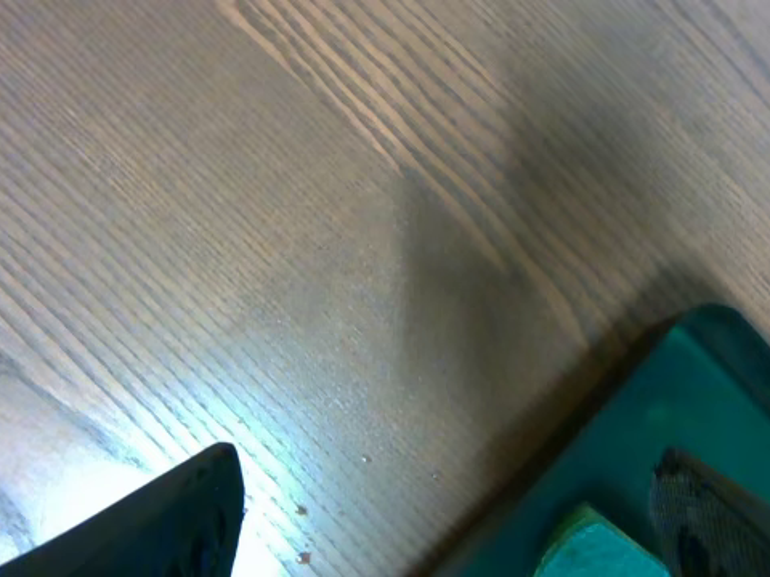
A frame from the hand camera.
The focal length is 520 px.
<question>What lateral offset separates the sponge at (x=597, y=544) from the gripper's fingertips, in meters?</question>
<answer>Looks like 0.069 meters to the right.</answer>
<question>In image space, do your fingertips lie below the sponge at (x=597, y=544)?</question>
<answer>No.</answer>
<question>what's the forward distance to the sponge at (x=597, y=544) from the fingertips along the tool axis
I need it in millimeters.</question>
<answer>Approx. 90 millimeters.</answer>
